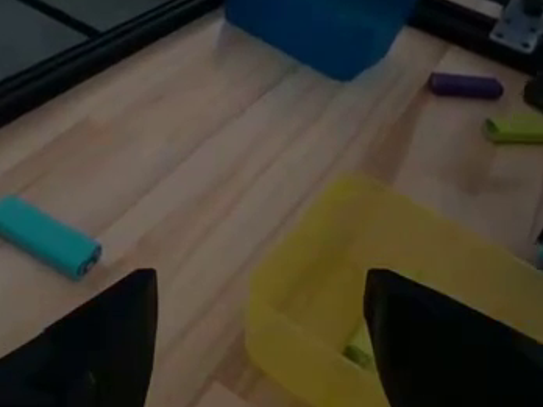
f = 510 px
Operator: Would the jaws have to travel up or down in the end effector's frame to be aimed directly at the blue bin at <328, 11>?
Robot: up
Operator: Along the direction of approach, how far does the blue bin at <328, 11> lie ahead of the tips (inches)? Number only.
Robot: 17
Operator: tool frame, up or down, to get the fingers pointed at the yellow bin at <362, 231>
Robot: down
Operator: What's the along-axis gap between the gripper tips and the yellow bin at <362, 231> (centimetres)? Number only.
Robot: 21
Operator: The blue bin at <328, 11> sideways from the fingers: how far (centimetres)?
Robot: 10 right
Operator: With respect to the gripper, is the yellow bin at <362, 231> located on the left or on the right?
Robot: right
